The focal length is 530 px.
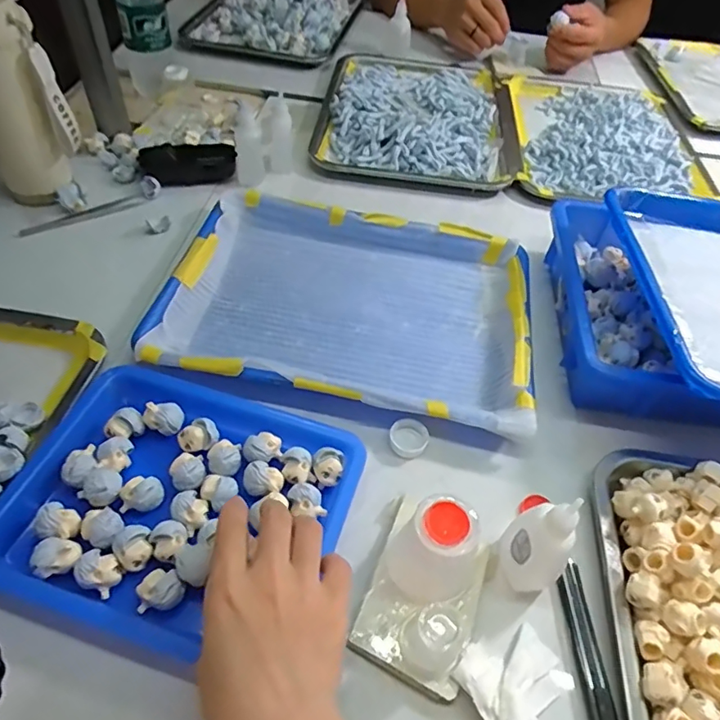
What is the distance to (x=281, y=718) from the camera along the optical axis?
0.22 meters

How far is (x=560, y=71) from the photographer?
92.7cm

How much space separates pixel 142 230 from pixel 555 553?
498 mm

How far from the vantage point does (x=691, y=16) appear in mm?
1776

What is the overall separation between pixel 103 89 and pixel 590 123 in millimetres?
663

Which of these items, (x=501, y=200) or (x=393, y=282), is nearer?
(x=393, y=282)

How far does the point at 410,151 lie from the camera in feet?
2.21

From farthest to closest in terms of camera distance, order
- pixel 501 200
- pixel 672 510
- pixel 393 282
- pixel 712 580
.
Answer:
pixel 501 200 → pixel 393 282 → pixel 672 510 → pixel 712 580

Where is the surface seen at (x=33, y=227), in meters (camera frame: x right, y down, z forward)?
(-0.333, -0.134, 0.536)

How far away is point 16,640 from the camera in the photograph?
30.9 cm

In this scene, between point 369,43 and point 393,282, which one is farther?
point 369,43

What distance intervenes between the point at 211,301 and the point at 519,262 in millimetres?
314

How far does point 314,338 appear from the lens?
486mm

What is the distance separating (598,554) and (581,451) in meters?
0.10

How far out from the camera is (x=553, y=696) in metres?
0.31

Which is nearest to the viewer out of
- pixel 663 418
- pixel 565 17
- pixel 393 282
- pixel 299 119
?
pixel 663 418

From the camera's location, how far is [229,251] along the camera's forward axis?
0.55 m

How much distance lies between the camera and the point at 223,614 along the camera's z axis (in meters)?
0.24

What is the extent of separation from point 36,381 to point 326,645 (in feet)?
1.08

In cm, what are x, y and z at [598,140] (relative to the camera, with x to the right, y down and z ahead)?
(31.9, -29.3, 71.5)

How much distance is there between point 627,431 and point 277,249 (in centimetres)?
37.8

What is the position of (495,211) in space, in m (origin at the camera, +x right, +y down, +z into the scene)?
(0.167, -0.183, 0.656)

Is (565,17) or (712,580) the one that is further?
(565,17)
